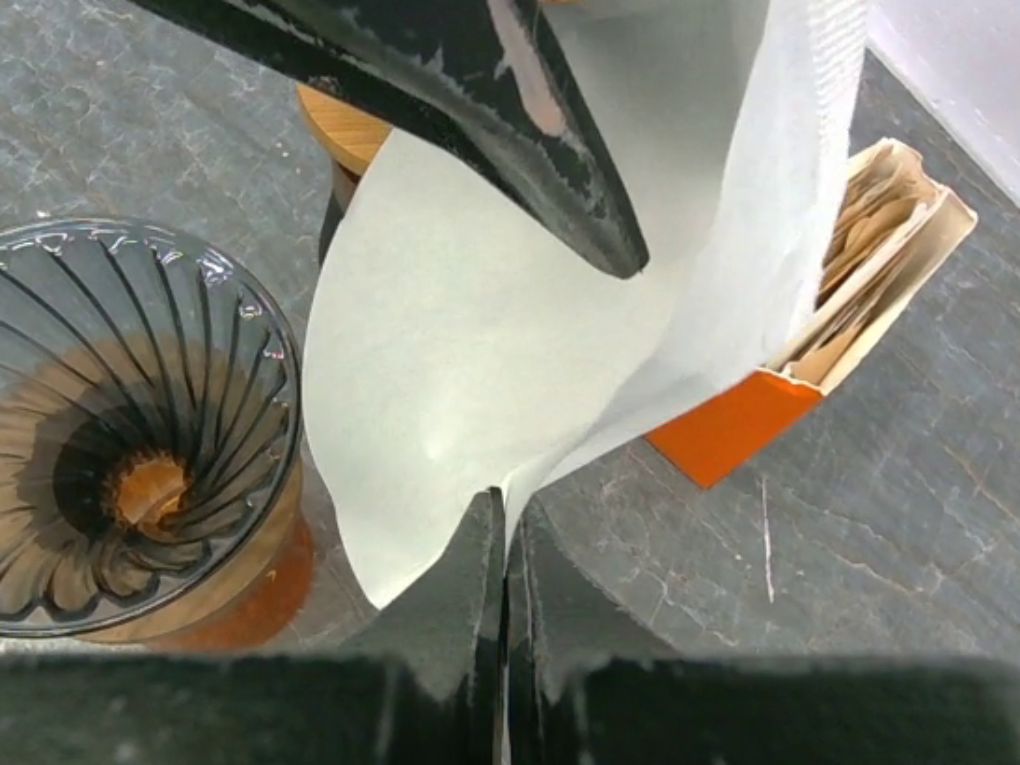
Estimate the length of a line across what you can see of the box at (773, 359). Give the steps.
Real size ≈ 18.1 cm
Opposite edges: (681, 471), (927, 176)
Size in pixels = sqrt((927 - 681)^2 + (471 - 176)^2) = 384 px
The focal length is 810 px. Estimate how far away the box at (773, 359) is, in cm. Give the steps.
Distance = focal length * real size / size in pixels = 810 * 18.1 / 384 = 38.2 cm
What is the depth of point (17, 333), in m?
0.220
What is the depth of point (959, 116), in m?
0.567
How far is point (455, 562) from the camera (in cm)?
10.6
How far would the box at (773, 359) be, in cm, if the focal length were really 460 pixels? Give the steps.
Distance = focal length * real size / size in pixels = 460 * 18.1 / 384 = 21.7 cm
